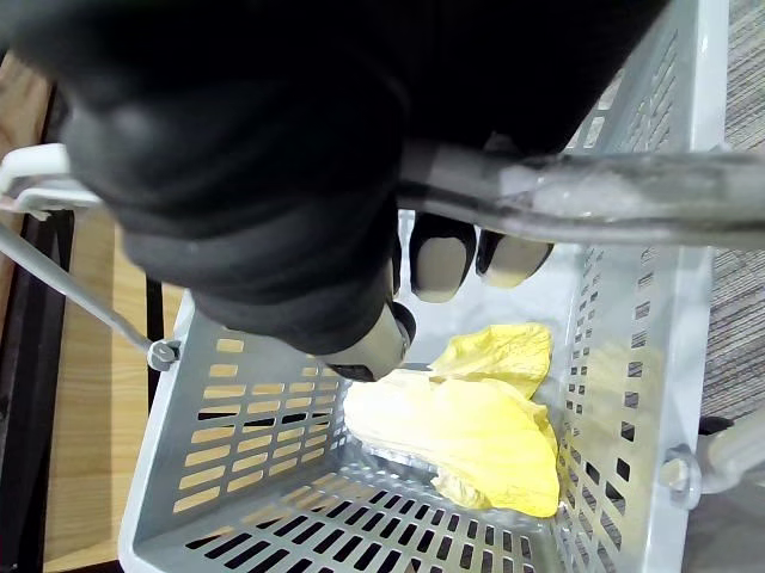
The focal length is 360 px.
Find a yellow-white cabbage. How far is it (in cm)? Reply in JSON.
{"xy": [478, 431], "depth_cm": 29.6}
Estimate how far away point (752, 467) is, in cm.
10.7
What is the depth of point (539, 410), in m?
0.29
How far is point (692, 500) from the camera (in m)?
0.12
